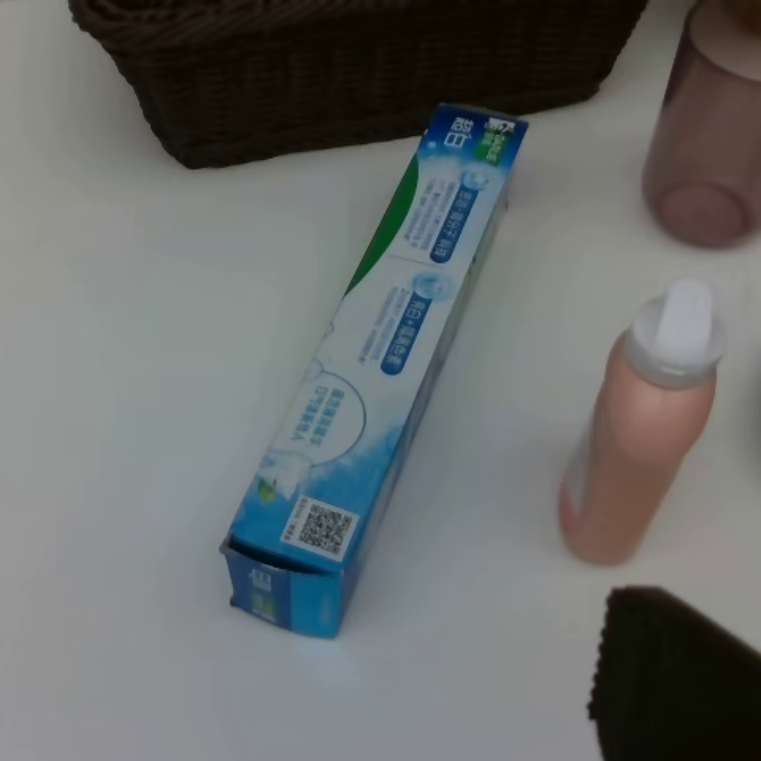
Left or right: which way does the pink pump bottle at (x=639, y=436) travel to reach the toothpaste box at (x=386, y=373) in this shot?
left
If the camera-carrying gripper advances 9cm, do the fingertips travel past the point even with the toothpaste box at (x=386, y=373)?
no
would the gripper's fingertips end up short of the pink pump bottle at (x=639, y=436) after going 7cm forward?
yes
